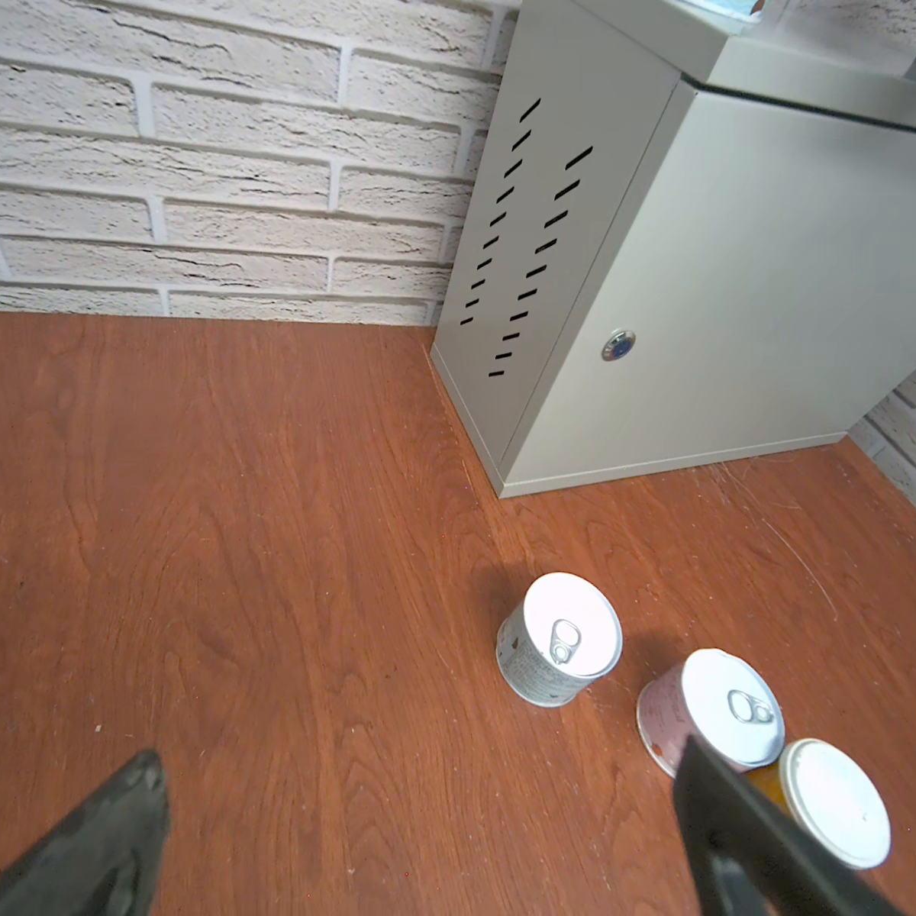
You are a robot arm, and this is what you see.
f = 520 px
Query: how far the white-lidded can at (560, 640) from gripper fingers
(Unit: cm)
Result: 29.5 centimeters
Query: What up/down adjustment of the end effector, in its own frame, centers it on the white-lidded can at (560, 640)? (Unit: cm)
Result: 17.3 centimeters down
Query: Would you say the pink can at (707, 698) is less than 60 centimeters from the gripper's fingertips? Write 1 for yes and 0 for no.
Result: 1
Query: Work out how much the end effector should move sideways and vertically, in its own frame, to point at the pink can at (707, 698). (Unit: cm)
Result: 20.4 centimeters right, then 20.4 centimeters down
